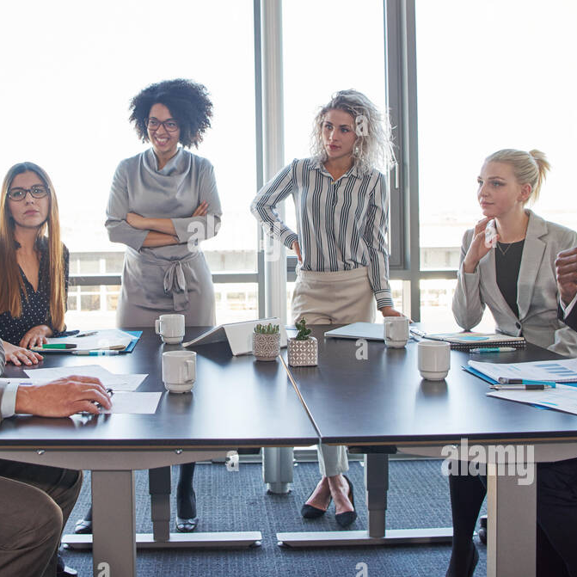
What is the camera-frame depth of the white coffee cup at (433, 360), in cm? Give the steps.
Edge pixels: (433, 340), (433, 380)
Actual size parallel to the image plane ≈ 10.7 cm
Size in the image = 380 - 340 = 40 px
Focal length ≈ 670 px
Depth = focal length * actual size / size in the image = 670 * 10.7 / 40 = 179.2 cm
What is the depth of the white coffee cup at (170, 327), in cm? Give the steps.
Edge pixels: (170, 313), (170, 344)
Actual size parallel to the image plane ≈ 11.2 cm
Size in the image = 344 - 313 = 31 px
Depth = focal length * actual size / size in the image = 670 * 11.2 / 31 = 242.1 cm
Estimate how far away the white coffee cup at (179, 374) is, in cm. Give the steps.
Edge pixels: (178, 349), (178, 393)
Actual size parallel to the image plane ≈ 11.0 cm
Size in the image = 393 - 349 = 44 px
Depth = focal length * actual size / size in the image = 670 * 11.0 / 44 = 167.5 cm
